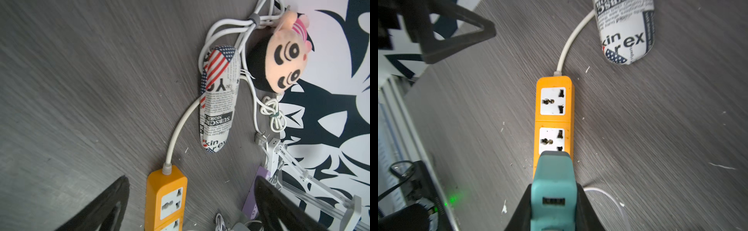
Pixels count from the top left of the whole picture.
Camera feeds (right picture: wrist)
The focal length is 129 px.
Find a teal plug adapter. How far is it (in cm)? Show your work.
Pixel: (552, 176)
Edge pixels: (531, 190), (577, 191)
Apparent span = √((577 - 531)² + (191 - 190)²) = 46 px
Real span ≈ 2.6 cm
Depth = focal length × real span / apparent span = 129 × 2.6 / 46 = 7.3 cm
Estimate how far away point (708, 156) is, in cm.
14.8
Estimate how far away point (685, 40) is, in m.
0.16
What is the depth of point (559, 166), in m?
0.09
